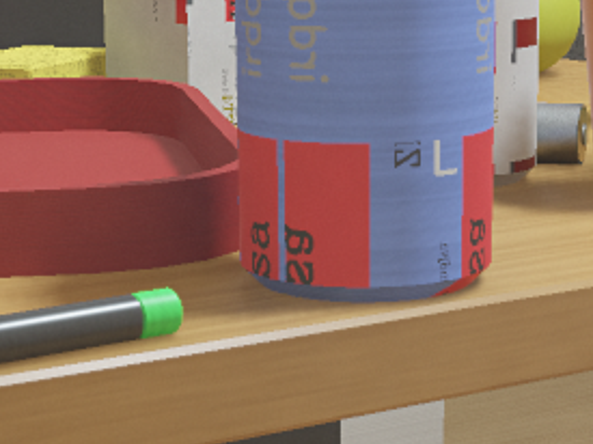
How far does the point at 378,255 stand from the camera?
54.7 centimetres

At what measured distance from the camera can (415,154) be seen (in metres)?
0.544

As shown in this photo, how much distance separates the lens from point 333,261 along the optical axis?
54.9 centimetres

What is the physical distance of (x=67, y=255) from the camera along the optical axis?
23.51 inches

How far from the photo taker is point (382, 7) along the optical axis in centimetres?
53.3

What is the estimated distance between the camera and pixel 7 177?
76.7cm

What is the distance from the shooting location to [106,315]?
1.651 ft
